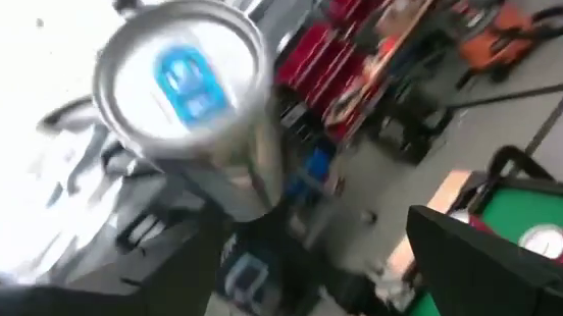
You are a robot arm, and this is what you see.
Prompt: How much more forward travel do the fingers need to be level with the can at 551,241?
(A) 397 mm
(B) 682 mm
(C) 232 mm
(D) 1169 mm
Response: (C)

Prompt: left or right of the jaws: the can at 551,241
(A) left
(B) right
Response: (B)

